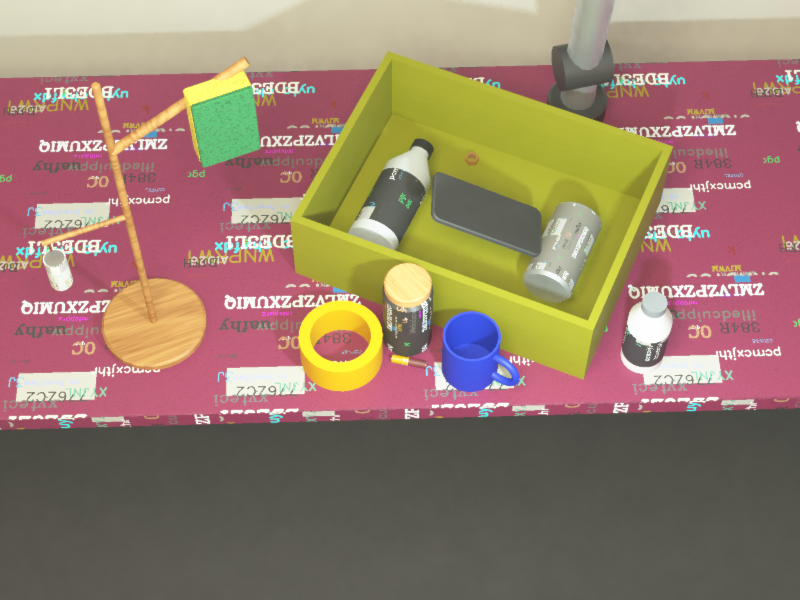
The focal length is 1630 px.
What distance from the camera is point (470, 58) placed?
8.345 ft

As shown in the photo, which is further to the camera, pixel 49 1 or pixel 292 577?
pixel 292 577

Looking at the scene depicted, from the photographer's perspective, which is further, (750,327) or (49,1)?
(49,1)

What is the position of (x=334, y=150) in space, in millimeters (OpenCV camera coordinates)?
(-84, -191, 2079)

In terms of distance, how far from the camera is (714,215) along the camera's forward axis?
7.125 ft

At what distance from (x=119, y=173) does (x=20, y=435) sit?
127.2cm

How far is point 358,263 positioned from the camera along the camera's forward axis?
203.7 cm

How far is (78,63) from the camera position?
2.525 m

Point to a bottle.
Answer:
(395, 197)

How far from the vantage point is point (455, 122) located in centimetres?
221.5

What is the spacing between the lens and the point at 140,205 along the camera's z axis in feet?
7.155

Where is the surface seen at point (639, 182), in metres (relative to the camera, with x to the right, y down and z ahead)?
(0.317, -0.156, 2.153)

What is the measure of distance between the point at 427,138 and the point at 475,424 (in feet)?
2.815

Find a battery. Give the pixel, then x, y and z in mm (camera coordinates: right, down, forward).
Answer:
[58, 269], at (-391, -35, 1861)

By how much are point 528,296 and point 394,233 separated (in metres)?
0.191

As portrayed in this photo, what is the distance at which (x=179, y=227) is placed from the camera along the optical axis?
7.092 ft

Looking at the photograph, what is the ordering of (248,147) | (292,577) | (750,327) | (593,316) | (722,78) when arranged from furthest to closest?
(292,577), (722,78), (750,327), (593,316), (248,147)

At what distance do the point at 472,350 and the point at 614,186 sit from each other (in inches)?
12.53

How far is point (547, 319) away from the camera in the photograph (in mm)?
1959
